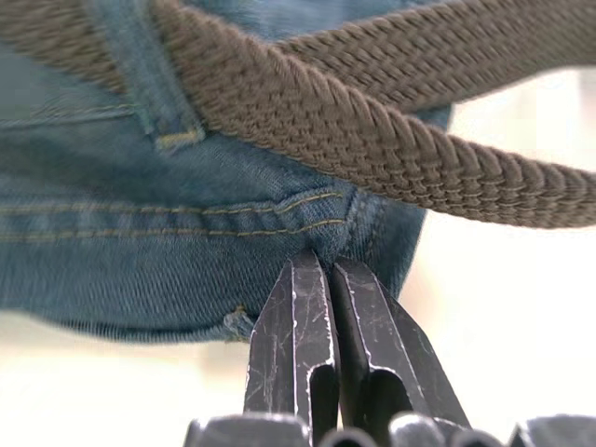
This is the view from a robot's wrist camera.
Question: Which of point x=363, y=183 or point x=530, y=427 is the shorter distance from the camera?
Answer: Point x=530, y=427.

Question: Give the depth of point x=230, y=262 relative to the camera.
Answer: Around 105 mm.

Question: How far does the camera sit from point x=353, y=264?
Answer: Around 88 mm.

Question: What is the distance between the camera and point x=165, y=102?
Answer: Around 102 mm.

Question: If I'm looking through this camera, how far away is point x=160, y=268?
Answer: Around 104 mm.

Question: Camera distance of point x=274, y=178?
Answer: Around 107 mm.

